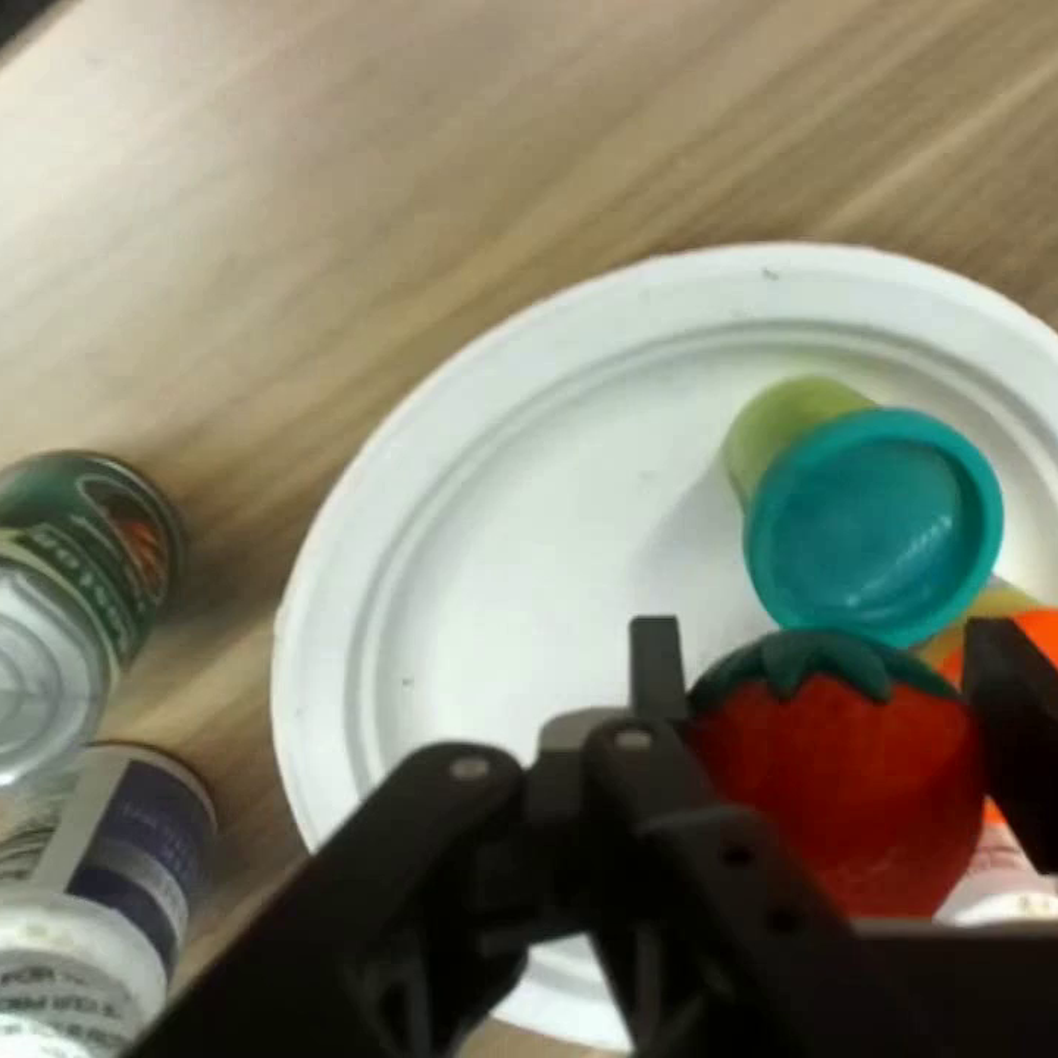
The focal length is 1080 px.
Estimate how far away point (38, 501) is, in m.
0.20
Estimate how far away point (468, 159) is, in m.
0.22
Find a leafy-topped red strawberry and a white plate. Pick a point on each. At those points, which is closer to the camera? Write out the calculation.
Leafy-topped red strawberry: at (832, 736), depth ≈ 14.2 cm
White plate: at (531, 519), depth ≈ 25.1 cm
Compare the depths: 14.2 < 25.1
Closer: leafy-topped red strawberry
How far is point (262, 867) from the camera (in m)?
0.28
